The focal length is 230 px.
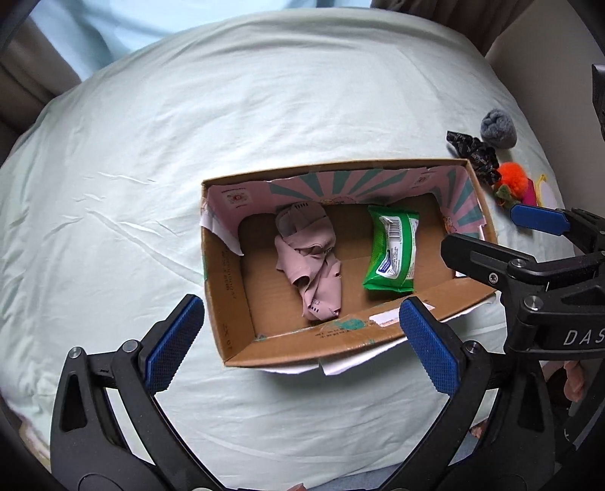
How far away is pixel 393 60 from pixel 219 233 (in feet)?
1.661

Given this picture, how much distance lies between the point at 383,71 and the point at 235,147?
0.343 m

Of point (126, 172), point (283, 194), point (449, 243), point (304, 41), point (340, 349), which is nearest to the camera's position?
point (449, 243)

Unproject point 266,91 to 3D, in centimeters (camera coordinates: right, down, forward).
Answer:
(-6.3, -24.8, 34.8)

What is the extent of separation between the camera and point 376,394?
24.4cm

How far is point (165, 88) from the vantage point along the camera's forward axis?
0.345 m

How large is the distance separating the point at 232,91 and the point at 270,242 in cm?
28.2

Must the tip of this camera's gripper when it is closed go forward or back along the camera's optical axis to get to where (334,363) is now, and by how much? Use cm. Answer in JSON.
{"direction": "forward", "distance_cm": 5.0}

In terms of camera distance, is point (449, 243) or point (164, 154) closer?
point (449, 243)

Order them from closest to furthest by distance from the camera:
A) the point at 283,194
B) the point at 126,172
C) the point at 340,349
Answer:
the point at 340,349 → the point at 283,194 → the point at 126,172

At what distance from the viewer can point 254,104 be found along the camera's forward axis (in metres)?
0.340

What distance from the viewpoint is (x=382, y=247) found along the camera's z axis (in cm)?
27.8

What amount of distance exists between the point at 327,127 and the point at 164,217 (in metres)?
0.279

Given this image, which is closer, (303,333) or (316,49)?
(303,333)

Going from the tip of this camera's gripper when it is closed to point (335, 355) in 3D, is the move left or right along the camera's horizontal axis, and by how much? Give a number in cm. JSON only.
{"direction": "right", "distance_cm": 2.9}

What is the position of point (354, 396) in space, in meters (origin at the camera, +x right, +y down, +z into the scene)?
(0.067, 0.213, 0.244)

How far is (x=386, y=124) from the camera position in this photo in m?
0.343

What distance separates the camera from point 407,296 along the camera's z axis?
10.46 inches

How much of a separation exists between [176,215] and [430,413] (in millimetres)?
478

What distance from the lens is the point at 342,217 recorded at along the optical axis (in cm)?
29.8

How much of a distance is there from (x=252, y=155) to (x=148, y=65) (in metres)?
0.432

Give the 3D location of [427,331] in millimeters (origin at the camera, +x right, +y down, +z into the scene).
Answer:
(52, 41, 81)

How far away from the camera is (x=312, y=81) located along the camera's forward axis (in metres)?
0.358

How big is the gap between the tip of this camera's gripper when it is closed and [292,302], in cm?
14.7

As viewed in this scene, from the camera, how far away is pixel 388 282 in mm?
262

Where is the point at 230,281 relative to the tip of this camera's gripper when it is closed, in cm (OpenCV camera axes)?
(-7.3, 1.4, 9.7)
